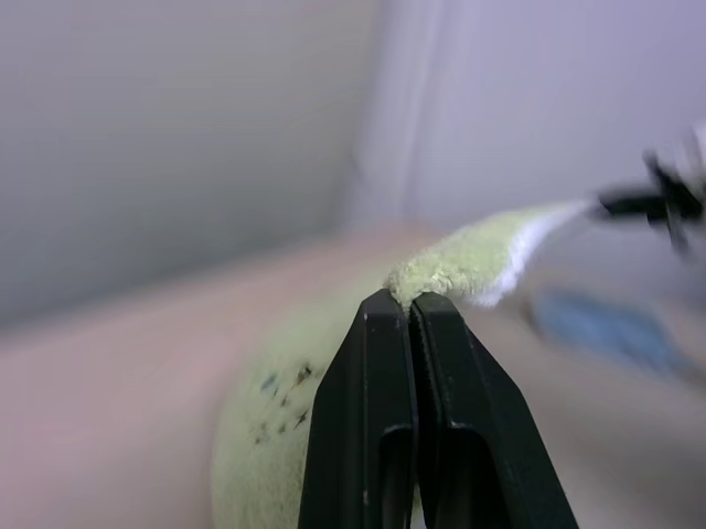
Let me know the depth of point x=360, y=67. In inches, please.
36.4 inches.
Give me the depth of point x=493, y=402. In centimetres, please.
6.3 centimetres.
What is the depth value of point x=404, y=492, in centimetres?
6.3 centimetres.
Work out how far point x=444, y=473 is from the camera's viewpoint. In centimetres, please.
6.2 centimetres.
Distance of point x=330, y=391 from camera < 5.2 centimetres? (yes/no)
No.
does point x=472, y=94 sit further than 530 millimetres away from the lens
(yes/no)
Yes.
